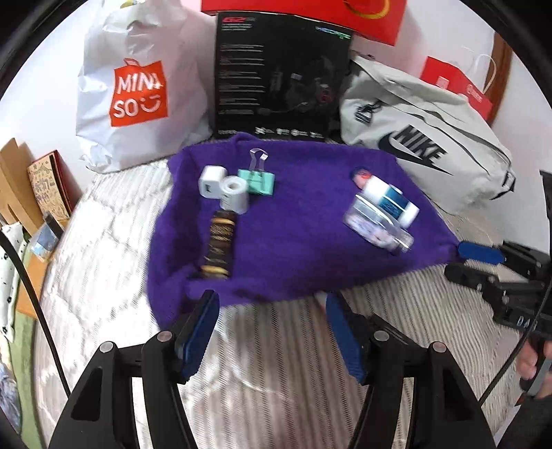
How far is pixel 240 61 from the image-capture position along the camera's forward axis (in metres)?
0.229

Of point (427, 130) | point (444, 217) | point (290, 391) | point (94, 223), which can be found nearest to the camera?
point (290, 391)

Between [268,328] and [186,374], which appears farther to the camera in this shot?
[268,328]

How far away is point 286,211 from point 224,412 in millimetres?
211

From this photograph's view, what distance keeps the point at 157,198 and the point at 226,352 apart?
0.206 m

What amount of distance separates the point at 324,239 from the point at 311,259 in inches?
1.24

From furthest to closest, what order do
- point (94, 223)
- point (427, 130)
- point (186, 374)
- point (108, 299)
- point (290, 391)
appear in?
point (427, 130) > point (94, 223) > point (108, 299) > point (290, 391) > point (186, 374)

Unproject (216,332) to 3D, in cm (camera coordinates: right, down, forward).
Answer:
(-4.7, 7.6, 15.9)

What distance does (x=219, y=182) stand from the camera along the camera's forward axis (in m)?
0.224

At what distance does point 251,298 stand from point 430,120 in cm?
39.3

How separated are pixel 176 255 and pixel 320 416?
0.576 feet

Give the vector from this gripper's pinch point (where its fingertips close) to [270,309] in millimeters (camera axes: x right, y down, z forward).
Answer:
(-2, 25, 47)

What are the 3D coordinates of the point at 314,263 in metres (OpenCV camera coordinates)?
(0.040, 0.023, 0.204)

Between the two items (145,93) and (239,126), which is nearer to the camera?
(145,93)

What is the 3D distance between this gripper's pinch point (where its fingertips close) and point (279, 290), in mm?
31

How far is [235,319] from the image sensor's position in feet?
0.550

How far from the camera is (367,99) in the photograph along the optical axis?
0.295 meters

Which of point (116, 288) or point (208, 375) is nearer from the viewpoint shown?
point (208, 375)

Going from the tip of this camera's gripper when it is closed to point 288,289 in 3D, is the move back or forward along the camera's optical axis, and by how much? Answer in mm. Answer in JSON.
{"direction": "forward", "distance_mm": 31}

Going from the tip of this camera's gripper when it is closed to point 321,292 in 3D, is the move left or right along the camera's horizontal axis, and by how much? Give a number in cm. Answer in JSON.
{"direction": "right", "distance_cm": 4.4}

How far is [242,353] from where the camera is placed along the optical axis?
0.495ft

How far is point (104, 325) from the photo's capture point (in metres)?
0.142

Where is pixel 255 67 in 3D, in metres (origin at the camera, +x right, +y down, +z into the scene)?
(-0.026, -0.259, 0.241)

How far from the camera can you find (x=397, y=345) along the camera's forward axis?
0.210 feet

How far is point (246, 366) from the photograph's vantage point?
145mm

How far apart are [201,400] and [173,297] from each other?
3.36 inches

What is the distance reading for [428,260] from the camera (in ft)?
0.622
